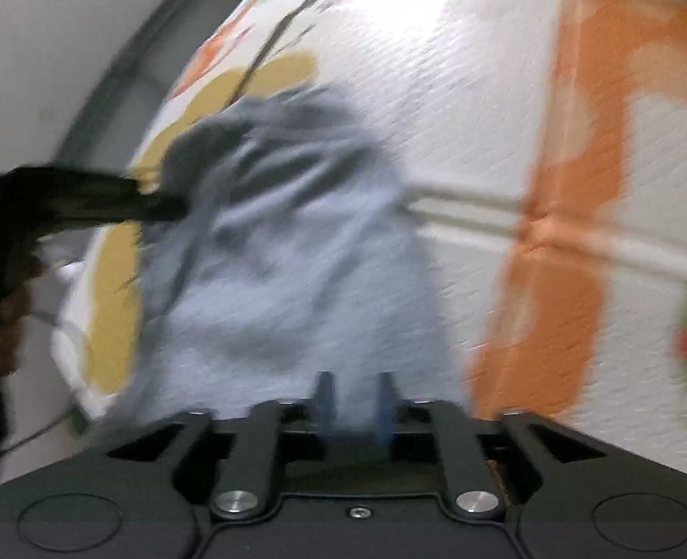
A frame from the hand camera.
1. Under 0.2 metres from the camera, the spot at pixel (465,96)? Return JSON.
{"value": false}
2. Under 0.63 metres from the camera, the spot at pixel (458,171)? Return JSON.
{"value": true}
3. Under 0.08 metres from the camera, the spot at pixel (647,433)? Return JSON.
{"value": false}
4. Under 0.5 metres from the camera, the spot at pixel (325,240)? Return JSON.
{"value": true}
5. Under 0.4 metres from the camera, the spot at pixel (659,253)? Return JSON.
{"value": true}
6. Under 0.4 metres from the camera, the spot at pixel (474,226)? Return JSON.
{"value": true}
